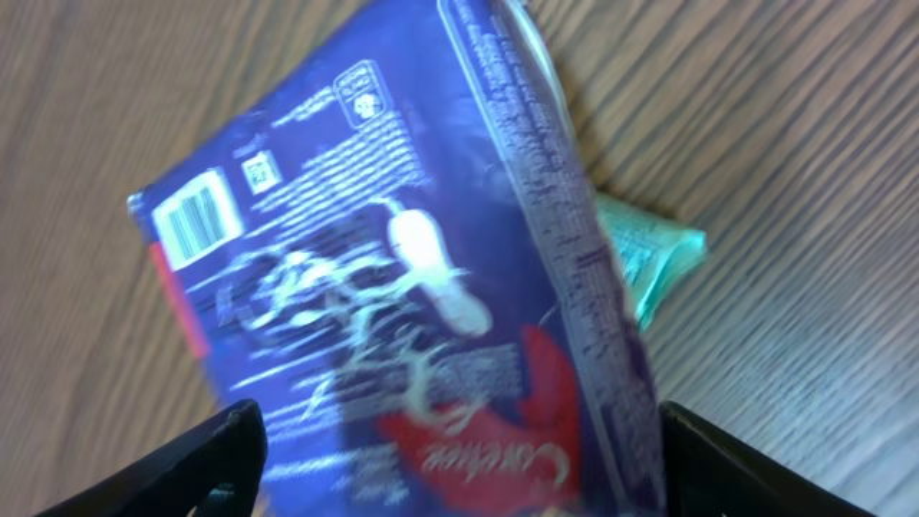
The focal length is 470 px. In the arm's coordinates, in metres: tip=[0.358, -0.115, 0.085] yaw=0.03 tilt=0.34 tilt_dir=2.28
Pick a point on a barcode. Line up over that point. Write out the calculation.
Barcode: at (206, 227)
Spot straight below the gripper: (472, 386)
Offset right in the picture ≈ -0.092 m
Offset up in the picture ≈ 0.034 m
Picture right, in the arm's axes = (cos(yaw), sin(yaw)) = (cos(0.03), sin(0.03)) = (1.000, 0.030)
Picture up, in the arm's axes = (-sin(yaw), cos(yaw)) = (-0.030, 1.000)
Move = offset right × picture right + offset up × picture up = -0.092 × (1.000, 0.030) + 0.034 × (-0.030, 1.000) = (-0.093, 0.031) m
New position = tip + move = (0.358, -0.115) + (-0.093, 0.031) = (0.265, -0.084) m
Length of the move = √((-0.093)² + 0.031²) = 0.098 m
Lined up already (within 0.02 m)? 0.098 ≥ 0.02, so no
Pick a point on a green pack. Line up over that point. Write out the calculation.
Green pack: at (658, 246)
Spot straight below the gripper: (472, 386)
Offset right in the picture ≈ 0.053 m
Offset up in the picture ≈ 0.027 m
Picture right, in the arm's axes = (cos(yaw), sin(yaw)) = (cos(0.03), sin(0.03)) = (1.000, 0.030)
Picture up, in the arm's axes = (-sin(yaw), cos(yaw)) = (-0.030, 1.000)
Move = offset right × picture right + offset up × picture up = 0.053 × (1.000, 0.030) + 0.027 × (-0.030, 1.000) = (0.052, 0.029) m
New position = tip + move = (0.358, -0.115) + (0.052, 0.029) = (0.410, -0.086) m
Length of the move = √(0.052² + 0.029²) = 0.060 m
Lined up already (within 0.02 m)? 0.060 ≥ 0.02, so no
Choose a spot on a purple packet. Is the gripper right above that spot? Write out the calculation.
Purple packet: at (381, 252)
Spot straight below the gripper: (472, 386)
Offset right in the picture ≈ -0.027 m
Offset up in the picture ≈ 0.031 m
Picture right, in the arm's axes = (cos(yaw), sin(yaw)) = (cos(0.03), sin(0.03)) = (1.000, 0.030)
Picture up, in the arm's axes = (-sin(yaw), cos(yaw)) = (-0.030, 1.000)
Move = offset right × picture right + offset up × picture up = -0.027 × (1.000, 0.030) + 0.031 × (-0.030, 1.000) = (-0.028, 0.030) m
New position = tip + move = (0.358, -0.115) + (-0.028, 0.030) = (0.330, -0.085) m
Length of the move = √((-0.028)² + 0.030²) = 0.041 m
Lined up (within 0.02 m)? 0.041 ≥ 0.02, so no
